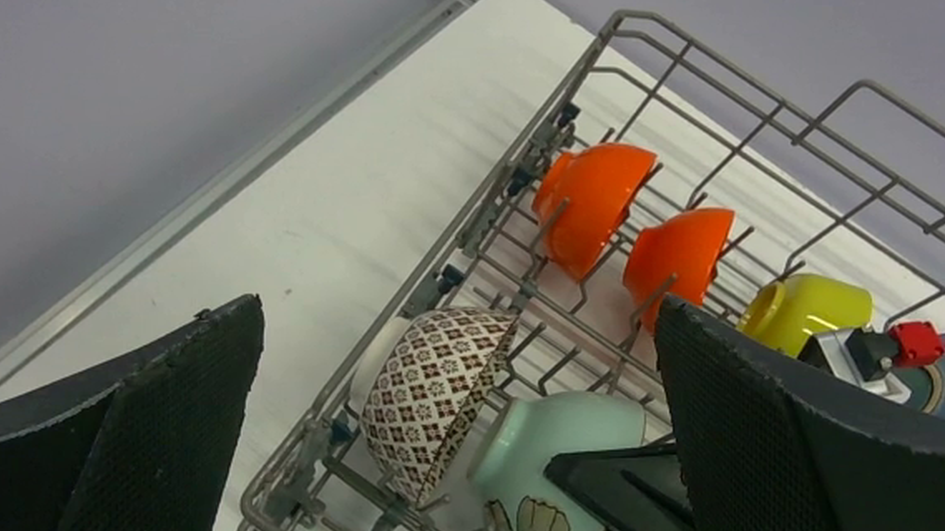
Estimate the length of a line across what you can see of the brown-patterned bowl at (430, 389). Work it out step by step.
Real span ≈ 9.4 cm
Edge pixels: (386, 475), (472, 308)
Apparent span = √((472 − 386)² + (475 − 308)²) = 188 px
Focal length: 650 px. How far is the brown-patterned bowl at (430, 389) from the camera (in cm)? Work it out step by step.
Distance = focal length × real span ÷ apparent span = 650 × 9.4 ÷ 188 = 32.5 cm
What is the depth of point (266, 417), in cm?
41.2
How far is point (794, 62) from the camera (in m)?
0.646
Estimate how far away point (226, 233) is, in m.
0.474
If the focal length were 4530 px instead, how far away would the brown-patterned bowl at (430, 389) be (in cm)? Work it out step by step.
Distance = focal length × real span ÷ apparent span = 4530 × 9.4 ÷ 188 = 226.5 cm
